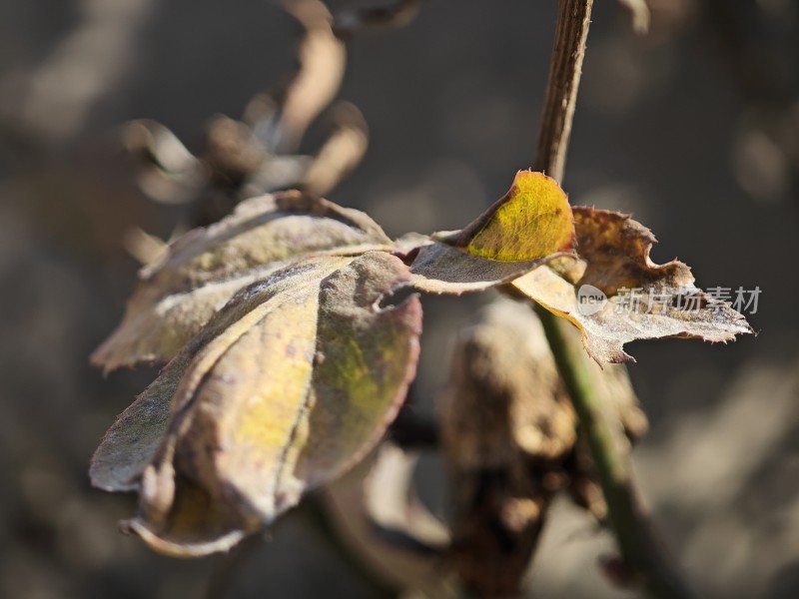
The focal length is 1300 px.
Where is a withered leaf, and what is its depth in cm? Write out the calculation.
Pixel: (265, 401)
Edge pixels: (130, 524), (408, 276)
Apparent size = √((408 − 130)² + (524 − 276)²) = 373 px
Actual size ≈ 5.0 cm
Distance = focal length × actual size ÷ apparent size = 1300 × 5.0 ÷ 373 = 17.4 cm
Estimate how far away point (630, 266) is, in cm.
20.2
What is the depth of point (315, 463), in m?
0.17
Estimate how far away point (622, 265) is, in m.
0.20
